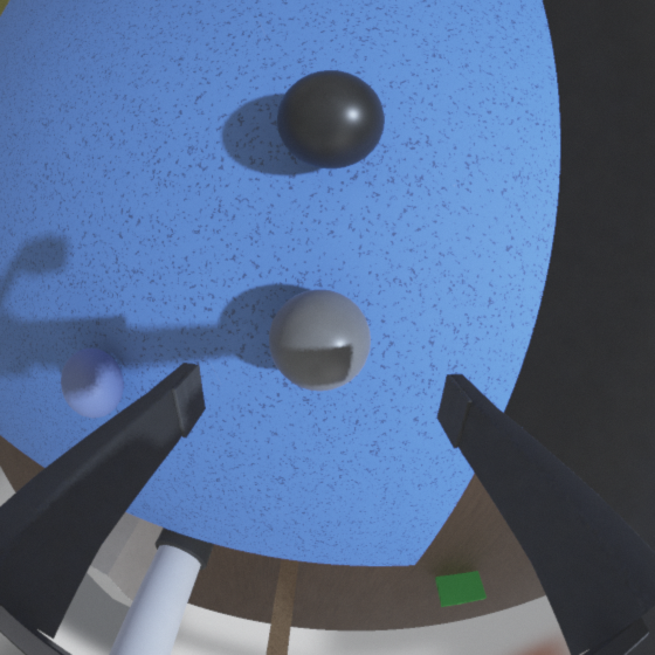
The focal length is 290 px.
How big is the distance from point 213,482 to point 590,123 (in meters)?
0.940

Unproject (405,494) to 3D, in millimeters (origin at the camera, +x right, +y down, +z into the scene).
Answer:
(85, 182, 278)

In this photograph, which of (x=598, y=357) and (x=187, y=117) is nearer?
(x=187, y=117)

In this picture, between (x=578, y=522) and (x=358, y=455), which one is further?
(x=358, y=455)

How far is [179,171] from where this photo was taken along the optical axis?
0.629 feet

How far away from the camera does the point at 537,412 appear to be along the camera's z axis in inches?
21.07

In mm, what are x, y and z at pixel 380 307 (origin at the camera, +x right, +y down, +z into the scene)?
(40, -15, 220)

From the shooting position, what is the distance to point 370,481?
27.2 centimetres

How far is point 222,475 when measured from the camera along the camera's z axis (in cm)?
27.9

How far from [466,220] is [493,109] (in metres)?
0.106

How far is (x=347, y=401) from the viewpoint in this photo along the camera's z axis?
244 mm

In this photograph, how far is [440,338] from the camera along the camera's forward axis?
225 millimetres

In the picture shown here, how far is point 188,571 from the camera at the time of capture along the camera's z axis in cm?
29.2

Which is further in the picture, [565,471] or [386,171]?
[386,171]

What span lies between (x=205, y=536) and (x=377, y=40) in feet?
1.961

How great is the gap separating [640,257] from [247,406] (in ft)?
2.062

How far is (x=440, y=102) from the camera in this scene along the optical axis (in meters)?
0.170
